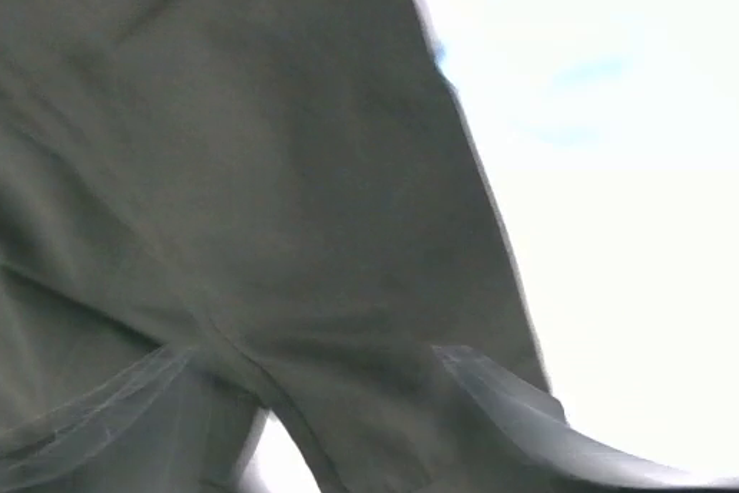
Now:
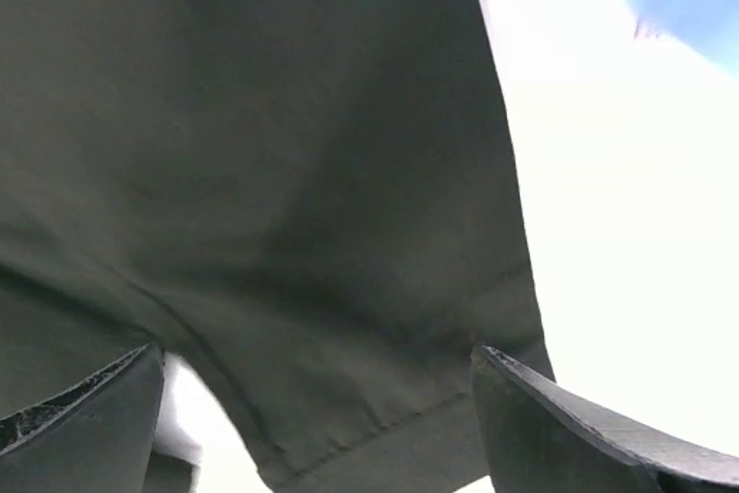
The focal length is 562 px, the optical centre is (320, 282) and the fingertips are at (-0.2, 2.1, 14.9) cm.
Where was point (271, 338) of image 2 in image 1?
[340, 401]
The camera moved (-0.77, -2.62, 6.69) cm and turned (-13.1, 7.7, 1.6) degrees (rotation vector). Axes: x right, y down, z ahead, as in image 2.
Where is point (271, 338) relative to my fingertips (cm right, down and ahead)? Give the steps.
Same point in image 1: (340, 401)
Lens distortion: small
Corrected for the turn = (340, 401) rotated by (13.1, -7.7, -1.6) degrees = (266, 271)
Shift in y = 271 - 338 = -67 px
Pixels from centre = 271 - 282 = -11 px
Depth = (focal length * move down - pixels from centre * move ahead) / shift = (562 * (-2.62) - (-11) * 6.69) / (-67) = (-1472.44 - (-73.59)) / (-67) = -1398.85 / (-67) = 20.9 cm
Right of the camera = (x - centre x) * depth / focal length = (271 - 320) * 20.9 / 562 = -1.8 cm
Down from the camera = (y - centre y) * depth / focal length = (338 - 282) * 20.9 / 562 = 2.1 cm
Offset = (right, down, depth) - fingertips = (-1.8, 2.1, 20.9) - (-0.2, 2.1, 14.9) = (-1.6, 0.0, 6.0) cm
Between the fingers? no
